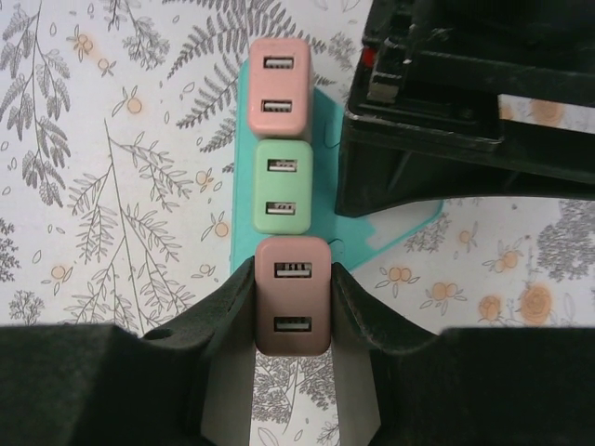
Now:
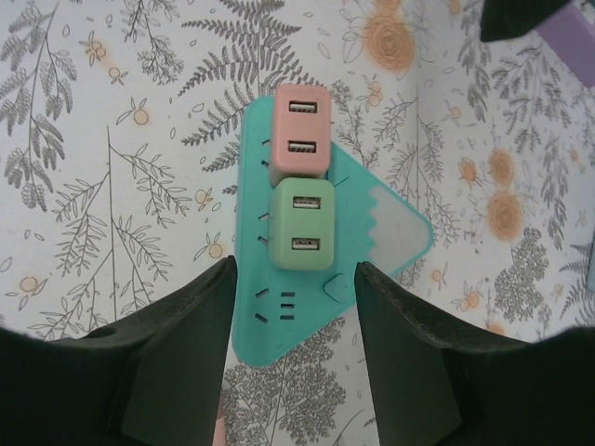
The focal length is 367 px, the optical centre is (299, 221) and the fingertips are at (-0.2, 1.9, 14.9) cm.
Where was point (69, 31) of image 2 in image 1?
[55, 29]
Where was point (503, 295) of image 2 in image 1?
[548, 252]
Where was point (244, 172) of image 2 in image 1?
[237, 145]
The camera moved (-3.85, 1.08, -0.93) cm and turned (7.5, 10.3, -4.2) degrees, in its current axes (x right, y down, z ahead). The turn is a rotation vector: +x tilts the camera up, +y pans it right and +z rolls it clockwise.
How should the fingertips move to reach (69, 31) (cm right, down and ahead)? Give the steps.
Same point in image 1: (55, 29)
Lens distortion: small
Without the rotation = (55, 29) rotated by (-7.5, -10.3, 4.2) degrees = (-18, 44)
Shift in x = -18 - 69 = -87 px
Pixels from centre = -18 - 299 = -317 px
Depth = (focal length * move right - pixels from centre * move ahead) / shift = (367 * (-3.85) - (-317) * (-0.93)) / (-87) = (-1412.95 - 294.81) / (-87) = -1707.76 / (-87) = 19.6 cm
Right of the camera ~ -12.5 cm
Down from the camera ~ -10.4 cm
Offset = (right, down, depth) - fingertips = (-12.5, -10.4, 19.6) - (-0.2, 1.9, 14.9) = (-12.3, -12.3, 4.7) cm
If I closed now, would that point be between the fingertips? no
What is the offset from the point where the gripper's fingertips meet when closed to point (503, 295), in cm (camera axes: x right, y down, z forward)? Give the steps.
Same point in image 1: (548, 252)
Lens distortion: small
Without the rotation = (548, 252) rotated by (-7.5, -10.3, 4.2) degrees = (461, 311)
Shift in x = 461 - 503 = -42 px
Pixels from centre = 461 - 299 = 162 px
Depth = (focal length * move right - pixels from centre * move ahead) / shift = (367 * (-3.85) - 162 * (-0.93)) / (-42) = (-1412.95 - (-150.66)) / (-42) = -1262.29 / (-42) = 30.1 cm
Right of the camera ~ 17.0 cm
Down from the camera ~ 6.1 cm
Offset = (right, down, depth) - fingertips = (17.0, 6.1, 30.1) - (-0.2, 1.9, 14.9) = (17.2, 4.2, 15.2) cm
If I closed now, would that point be between the fingertips? no
